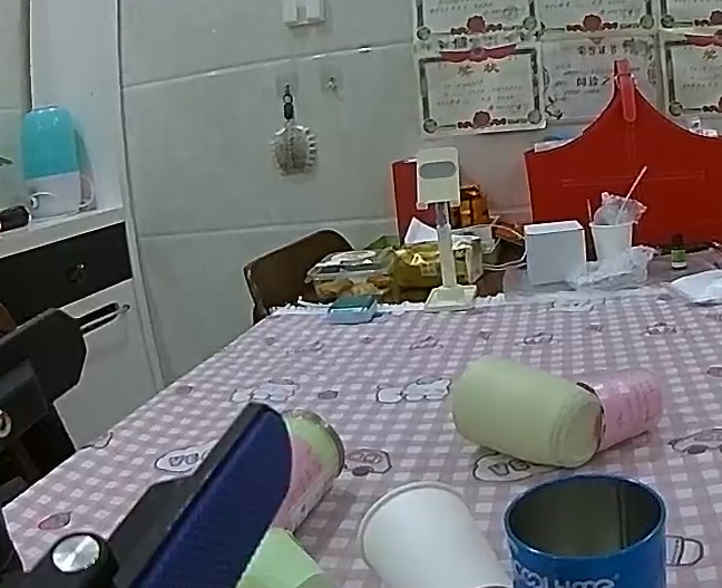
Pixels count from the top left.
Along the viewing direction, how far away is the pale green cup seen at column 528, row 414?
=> 0.500 m.
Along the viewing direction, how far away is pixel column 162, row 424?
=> 0.714 m.
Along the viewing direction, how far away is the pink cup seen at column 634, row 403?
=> 0.512 m.
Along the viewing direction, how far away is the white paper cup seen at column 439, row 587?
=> 0.326 m.
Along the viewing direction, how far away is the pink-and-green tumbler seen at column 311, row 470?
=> 0.490 m.
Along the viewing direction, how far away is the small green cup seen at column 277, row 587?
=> 0.349 m.
